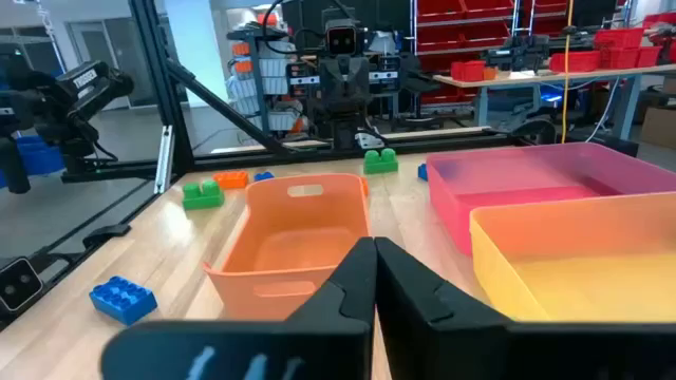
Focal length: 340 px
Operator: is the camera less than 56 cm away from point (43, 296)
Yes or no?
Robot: yes
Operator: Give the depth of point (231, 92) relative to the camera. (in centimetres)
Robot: 271.0 cm
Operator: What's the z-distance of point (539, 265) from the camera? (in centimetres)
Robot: 35.6 cm
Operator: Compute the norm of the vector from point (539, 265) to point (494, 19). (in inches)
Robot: 168.8 in
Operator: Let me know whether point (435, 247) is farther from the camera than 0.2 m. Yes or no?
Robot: yes
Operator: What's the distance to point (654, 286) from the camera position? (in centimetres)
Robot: 31.4 cm
